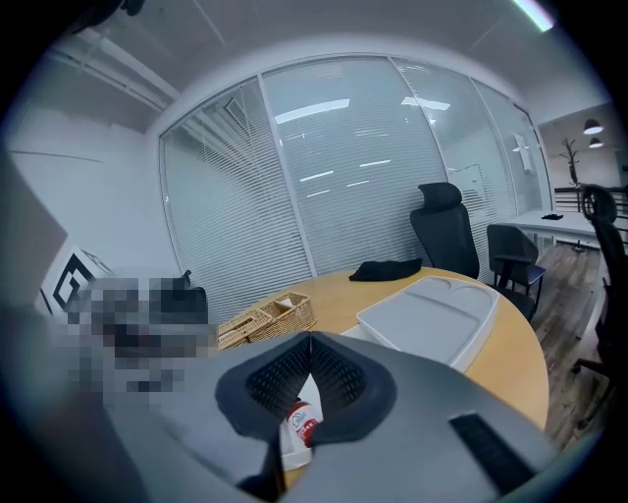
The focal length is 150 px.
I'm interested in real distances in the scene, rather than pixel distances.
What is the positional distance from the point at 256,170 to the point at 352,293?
89.3 cm

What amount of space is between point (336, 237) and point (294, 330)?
2.010 feet

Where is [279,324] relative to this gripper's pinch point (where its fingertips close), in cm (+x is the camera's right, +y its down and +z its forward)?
(-8.2, 12.0, 24.0)

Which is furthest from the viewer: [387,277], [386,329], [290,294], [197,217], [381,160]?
[197,217]

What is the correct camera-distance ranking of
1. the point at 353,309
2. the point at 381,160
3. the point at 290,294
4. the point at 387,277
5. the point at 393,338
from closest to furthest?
the point at 393,338
the point at 353,309
the point at 290,294
the point at 387,277
the point at 381,160

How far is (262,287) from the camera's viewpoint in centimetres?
95.3

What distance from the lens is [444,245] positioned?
67.3cm

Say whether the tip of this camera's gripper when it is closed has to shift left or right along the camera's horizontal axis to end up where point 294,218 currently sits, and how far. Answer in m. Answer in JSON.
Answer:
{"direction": "left", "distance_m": 0.111}

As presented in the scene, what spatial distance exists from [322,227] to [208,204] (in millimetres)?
806

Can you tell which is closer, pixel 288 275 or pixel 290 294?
pixel 290 294

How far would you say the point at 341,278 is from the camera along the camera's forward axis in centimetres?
75.8

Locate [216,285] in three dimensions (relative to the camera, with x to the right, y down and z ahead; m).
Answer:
(-0.733, 0.223, 0.977)

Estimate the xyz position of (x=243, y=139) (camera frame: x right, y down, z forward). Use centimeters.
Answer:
(-47.2, -77.7, 78.3)

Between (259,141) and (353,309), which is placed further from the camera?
(259,141)

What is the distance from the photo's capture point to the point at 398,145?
2.438ft

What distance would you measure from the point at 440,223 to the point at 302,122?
3.372 feet

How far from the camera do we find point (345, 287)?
642 mm

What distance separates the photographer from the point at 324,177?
31.96 inches

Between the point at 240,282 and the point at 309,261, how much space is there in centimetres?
50.6

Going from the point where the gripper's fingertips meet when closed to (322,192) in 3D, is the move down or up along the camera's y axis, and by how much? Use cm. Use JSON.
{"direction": "up", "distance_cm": 42.6}

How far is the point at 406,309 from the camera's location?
25.9 cm

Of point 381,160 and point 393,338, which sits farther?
point 381,160

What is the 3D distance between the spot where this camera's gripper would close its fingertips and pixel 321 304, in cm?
46.5

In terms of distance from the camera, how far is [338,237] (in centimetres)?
87.1

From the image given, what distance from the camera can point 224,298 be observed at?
991 mm

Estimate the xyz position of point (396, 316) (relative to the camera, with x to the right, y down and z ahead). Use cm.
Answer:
(15.8, 11.7, 25.1)

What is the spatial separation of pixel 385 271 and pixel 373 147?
748 mm
